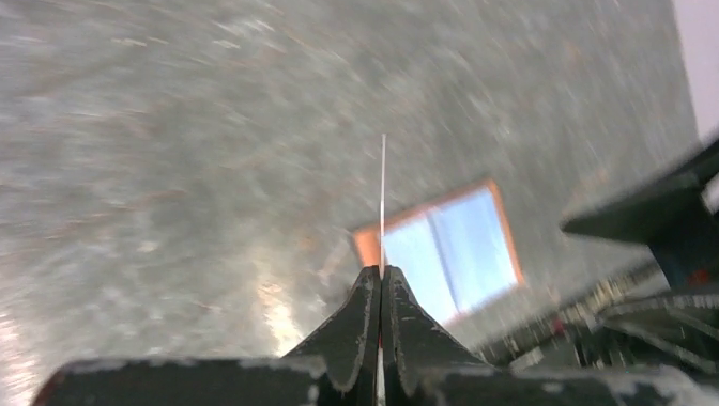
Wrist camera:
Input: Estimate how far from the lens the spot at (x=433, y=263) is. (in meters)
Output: 0.388 meters
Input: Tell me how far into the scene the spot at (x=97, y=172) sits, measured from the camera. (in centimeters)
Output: 29.1 centimeters
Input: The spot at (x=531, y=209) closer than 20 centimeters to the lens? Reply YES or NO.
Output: NO
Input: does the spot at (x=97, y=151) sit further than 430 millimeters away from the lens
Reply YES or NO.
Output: NO
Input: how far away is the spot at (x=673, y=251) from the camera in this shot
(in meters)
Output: 0.305 meters
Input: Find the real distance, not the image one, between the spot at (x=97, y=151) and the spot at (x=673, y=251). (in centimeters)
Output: 38.2 centimeters
